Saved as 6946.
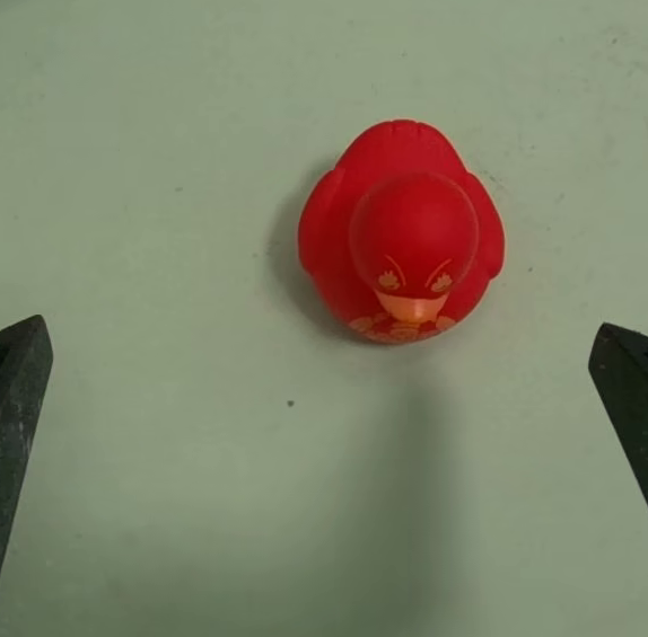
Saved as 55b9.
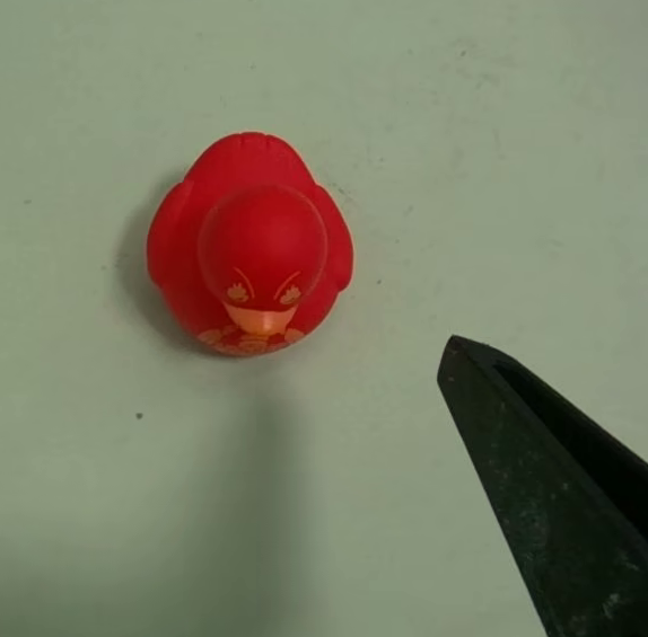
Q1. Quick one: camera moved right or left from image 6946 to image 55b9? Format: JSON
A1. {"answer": "right"}

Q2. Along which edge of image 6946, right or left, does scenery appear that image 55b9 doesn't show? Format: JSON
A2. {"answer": "left"}

